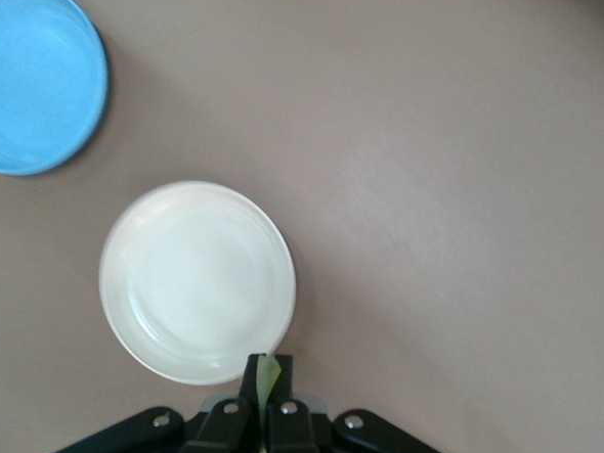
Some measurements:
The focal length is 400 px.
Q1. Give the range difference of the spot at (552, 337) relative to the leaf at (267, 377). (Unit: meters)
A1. 0.234

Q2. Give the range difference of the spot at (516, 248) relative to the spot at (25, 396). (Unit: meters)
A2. -0.058

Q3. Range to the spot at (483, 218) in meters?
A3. 0.379

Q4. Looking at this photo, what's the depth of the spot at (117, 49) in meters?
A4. 0.419

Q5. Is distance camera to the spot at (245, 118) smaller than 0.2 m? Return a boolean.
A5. False

